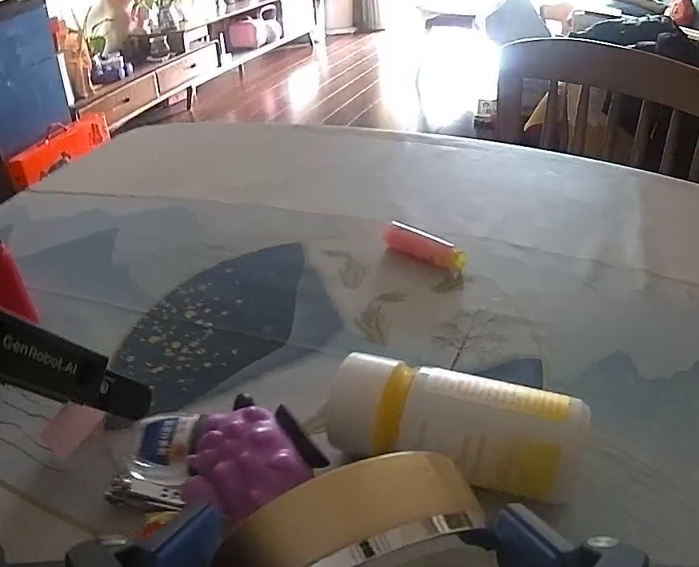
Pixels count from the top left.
1. For the log: distance between the spot at pixel column 653, row 223 and the rigid tape roll at column 365, row 549? Round it.
It's about 16 in.
2. Say the depth of the spot at pixel column 498, row 485. Round it.
Its depth is about 9 in.
3. How far into the scene is the spot at pixel column 653, row 223, counting from the camera? Round it.
17 in.
4. The rigid tape roll at column 365, row 549 — depth? Round it.
It's roughly 4 in from the lens.
5. How far apart, point to point, are the spot at pixel column 642, row 331 and the spot at pixel column 498, row 485? Round it.
Approximately 6 in.
6. Compared with the spot at pixel column 430, row 323, is the spot at pixel column 93, row 255 closer to the camera?
No.
7. The spot at pixel column 159, row 109 is further than the spot at pixel column 658, row 336 by how much? Round it.
The spot at pixel column 159, row 109 sits 106 in further back.
8. Depth reading at the spot at pixel column 642, row 331? Round it.
Around 13 in.
